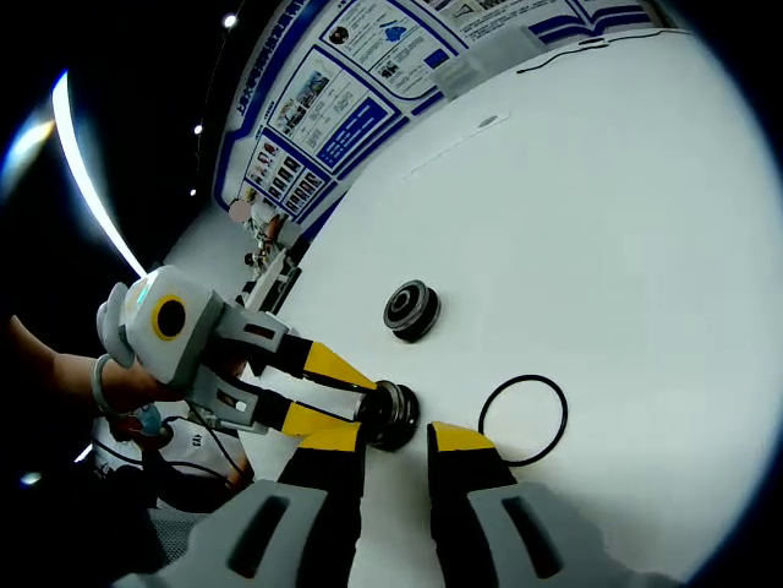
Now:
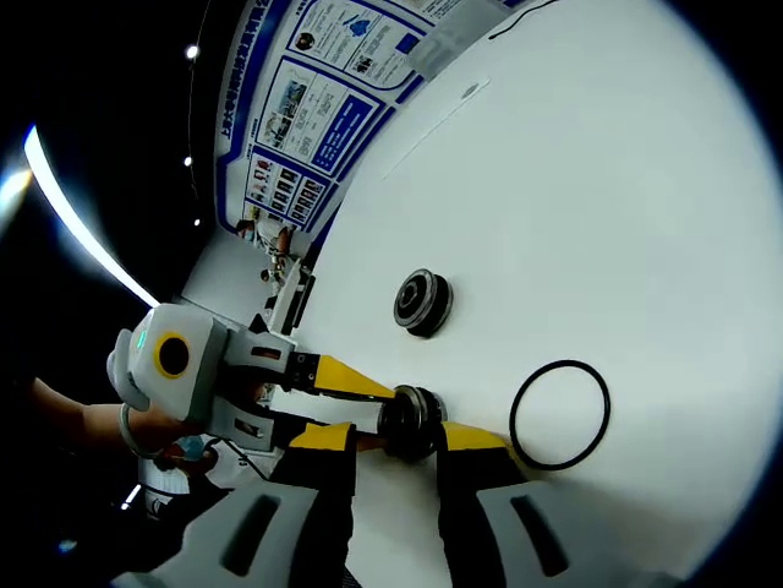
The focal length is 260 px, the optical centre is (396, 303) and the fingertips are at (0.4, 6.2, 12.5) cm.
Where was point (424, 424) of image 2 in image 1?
[400, 417]
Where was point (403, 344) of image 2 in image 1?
[387, 344]
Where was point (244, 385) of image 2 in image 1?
[228, 359]
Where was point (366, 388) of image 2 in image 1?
[351, 378]
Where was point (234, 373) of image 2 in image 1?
[223, 345]
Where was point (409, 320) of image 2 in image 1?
[397, 323]
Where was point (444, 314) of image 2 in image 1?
[430, 323]
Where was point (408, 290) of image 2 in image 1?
[400, 297]
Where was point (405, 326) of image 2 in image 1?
[392, 328]
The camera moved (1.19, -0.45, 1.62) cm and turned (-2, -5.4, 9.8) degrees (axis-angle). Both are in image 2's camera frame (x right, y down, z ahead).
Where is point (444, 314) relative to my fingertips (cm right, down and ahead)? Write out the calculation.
Same point in image 1: (430, 323)
Lens distortion: small
With the camera's turn undone = (430, 323) rotated by (2, 5.4, -9.8) degrees = (457, 306)
Disparity in x = 457 - 444 = 13 px
Pixels from centre = 457 - 396 = 61 px
Depth = (focal length × move right - pixels from centre × move ahead) / disparity = (260 × 1.19 - 61 × 1.62) / 13 = (309.4 - 98.82) / 13 = 210.58 / 13 = 16.2 cm
Right of the camera = (x - centre x) × depth / focal length = (444 - 396) × 16.2 / 260 = 3.0 cm
Down from the camera = (y - centre y) × depth / focal length = (314 - 303) × 16.2 / 260 = 0.7 cm
Offset = (right, down, depth) - fingertips = (3.0, 0.7, 16.2) - (0.4, 6.2, 12.5) = (2.6, -5.5, 3.7) cm
If I closed now, would that point be between the fingertips? no
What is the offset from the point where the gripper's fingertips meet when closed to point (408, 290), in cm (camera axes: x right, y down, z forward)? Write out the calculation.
Same point in image 1: (400, 297)
Lens distortion: small
With the camera's turn undone = (400, 297) rotated by (2, 5.4, -9.8) degrees = (423, 285)
Disparity in x = 423 - 408 = 15 px
Pixels from centre = 423 - 396 = 27 px
Depth = (focal length × move right - pixels from centre × move ahead) / disparity = (260 × 1.19 - 27 × 1.62) / 15 = (309.4 - 43.74) / 15 = 265.66 / 15 = 17.7 cm
Right of the camera = (x - centre x) × depth / focal length = (408 - 396) × 17.7 / 260 = 0.8 cm
Down from the camera = (y - centre y) × depth / focal length = (290 - 303) × 17.7 / 260 = -0.9 cm
Offset = (right, down, depth) - fingertips = (0.8, -0.9, 17.7) - (0.4, 6.2, 12.5) = (0.4, -7.1, 5.2) cm
If I closed now, would that point be between the fingertips? no
